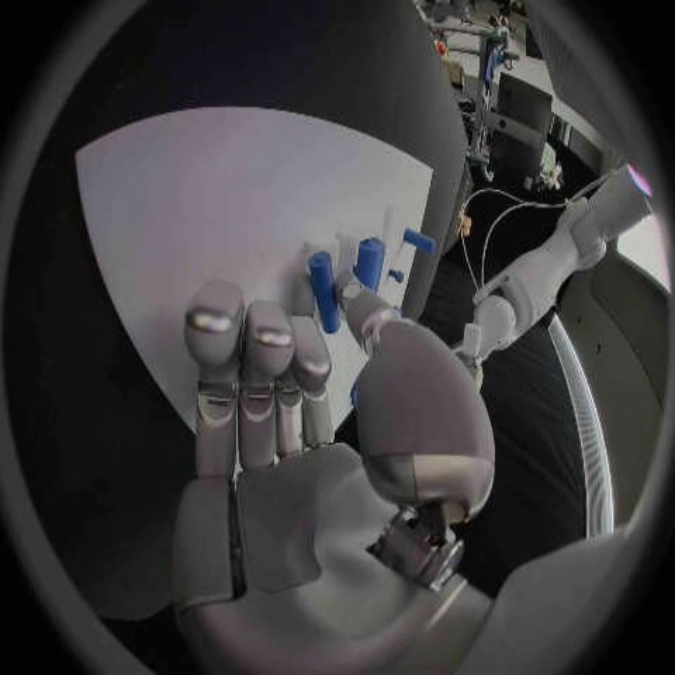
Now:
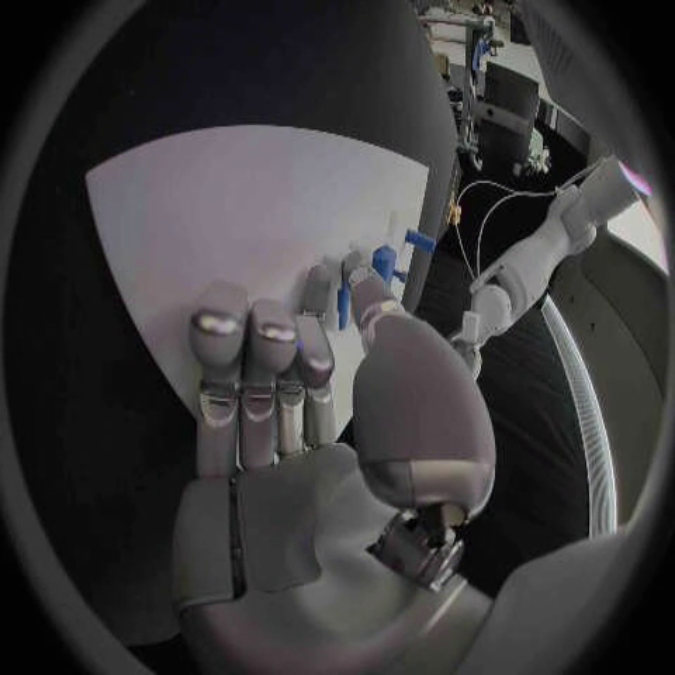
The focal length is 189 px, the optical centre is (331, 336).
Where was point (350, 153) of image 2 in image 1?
[339, 140]
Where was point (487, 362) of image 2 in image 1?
[488, 377]
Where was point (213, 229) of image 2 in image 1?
[185, 205]
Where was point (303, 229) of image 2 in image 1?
[282, 212]
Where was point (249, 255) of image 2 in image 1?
[222, 233]
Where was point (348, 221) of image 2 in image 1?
[336, 210]
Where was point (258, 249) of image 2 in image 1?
[231, 228]
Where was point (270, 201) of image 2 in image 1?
[246, 181]
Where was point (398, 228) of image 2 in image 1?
[394, 223]
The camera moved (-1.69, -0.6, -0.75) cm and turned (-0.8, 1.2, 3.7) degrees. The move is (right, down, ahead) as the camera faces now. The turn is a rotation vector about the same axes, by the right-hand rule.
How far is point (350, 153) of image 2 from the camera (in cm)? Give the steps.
Match in image 1: (339, 140)
Lens distortion: small
With the camera's turn undone = (339, 140) rotated by (0.8, -1.2, -3.7) degrees = (322, 134)
Parallax in x = 322 - 350 = -28 px
Pixels from centre = 322 - 331 = -9 px
Depth = (focal length * move right - pixels from centre * move ahead) / parallax = (189 * (-1.69) - (-9) * (-0.75)) / (-28) = (-319.41 - 6.75) / (-28) = -326.16 / (-28) = 11.6 cm
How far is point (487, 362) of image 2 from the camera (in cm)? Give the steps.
Match in image 1: (488, 377)
Lens distortion: too large to triangulate
Depth ~ 110.3 cm
